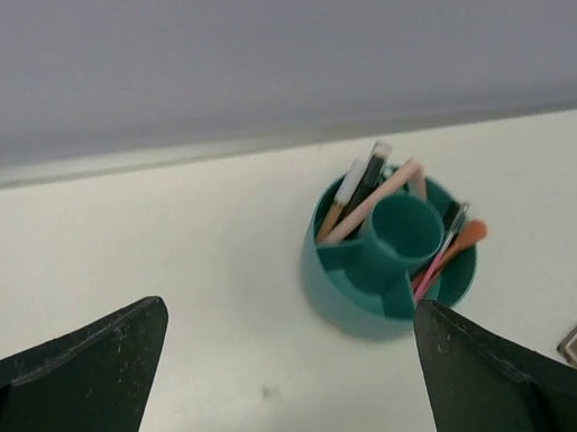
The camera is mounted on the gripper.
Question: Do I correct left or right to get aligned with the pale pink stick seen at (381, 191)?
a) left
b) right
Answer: b

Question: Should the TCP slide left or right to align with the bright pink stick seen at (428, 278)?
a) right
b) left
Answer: a

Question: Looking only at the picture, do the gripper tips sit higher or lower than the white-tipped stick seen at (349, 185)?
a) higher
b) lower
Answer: b

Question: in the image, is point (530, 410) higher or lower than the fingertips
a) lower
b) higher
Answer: a

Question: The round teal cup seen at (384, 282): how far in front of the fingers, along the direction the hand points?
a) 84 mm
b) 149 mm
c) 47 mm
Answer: b

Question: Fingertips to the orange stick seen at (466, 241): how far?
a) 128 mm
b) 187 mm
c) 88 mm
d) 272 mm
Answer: d

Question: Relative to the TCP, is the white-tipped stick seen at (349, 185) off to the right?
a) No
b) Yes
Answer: b

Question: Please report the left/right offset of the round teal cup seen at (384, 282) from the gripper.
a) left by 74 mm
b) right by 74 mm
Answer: b

